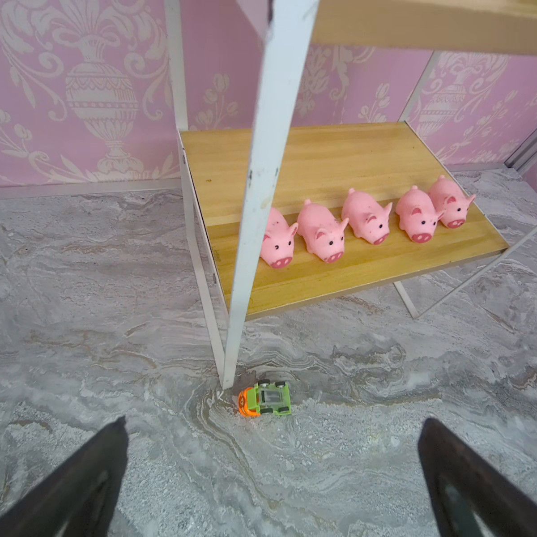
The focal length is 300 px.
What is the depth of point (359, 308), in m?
0.428
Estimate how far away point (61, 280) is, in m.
0.367
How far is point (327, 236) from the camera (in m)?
0.232
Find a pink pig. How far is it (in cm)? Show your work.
Location: (367, 217)
Opposite edges: (342, 209), (388, 225)
Apparent size = √((388 − 342)² + (225 − 209)²) = 49 px
Actual size ≈ 4.0 cm
Depth = focal length × actual size ÷ apparent size = 300 × 4.0 ÷ 49 = 24.5 cm
